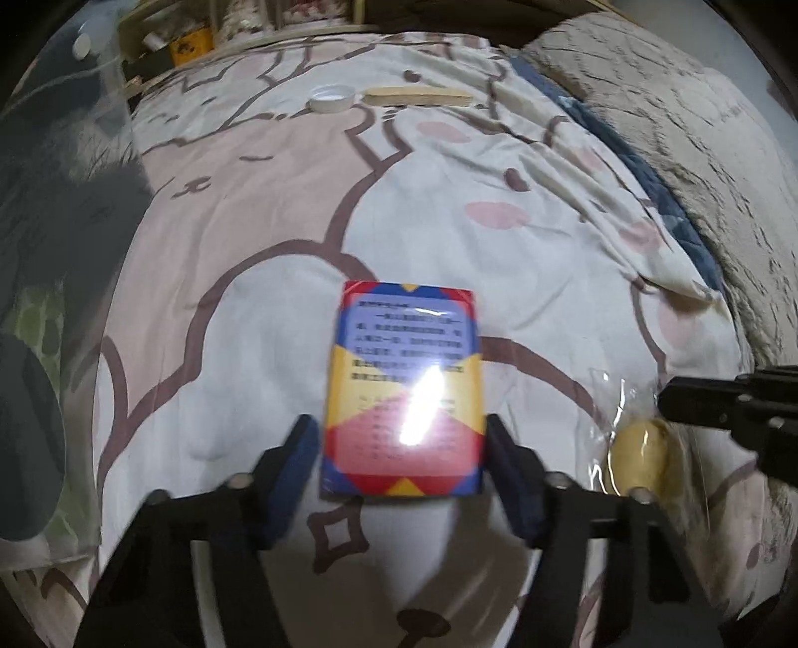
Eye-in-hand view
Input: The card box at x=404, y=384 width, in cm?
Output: It's about 6 cm across.
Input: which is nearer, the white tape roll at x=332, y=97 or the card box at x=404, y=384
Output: The closer one is the card box.
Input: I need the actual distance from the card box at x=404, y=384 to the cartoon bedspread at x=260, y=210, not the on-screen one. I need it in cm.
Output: Roughly 15 cm in a straight line.
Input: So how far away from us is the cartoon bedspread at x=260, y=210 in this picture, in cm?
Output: Somewhere near 17 cm.
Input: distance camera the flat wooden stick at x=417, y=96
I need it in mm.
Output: Maybe 258 mm.
